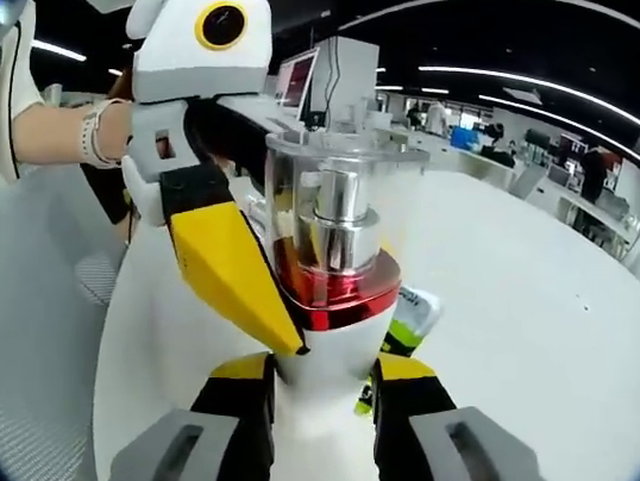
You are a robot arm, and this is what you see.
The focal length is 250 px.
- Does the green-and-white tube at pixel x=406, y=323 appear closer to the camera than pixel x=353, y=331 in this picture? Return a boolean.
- False
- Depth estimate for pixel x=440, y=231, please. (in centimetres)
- Around 40.3 cm.
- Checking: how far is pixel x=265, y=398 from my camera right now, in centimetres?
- Around 7.2 cm.
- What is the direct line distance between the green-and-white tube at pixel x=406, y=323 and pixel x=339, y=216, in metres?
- Around 0.190 m.
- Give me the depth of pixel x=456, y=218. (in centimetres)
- Around 46.6 cm.
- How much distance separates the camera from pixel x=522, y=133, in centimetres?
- Around 362.2 cm.
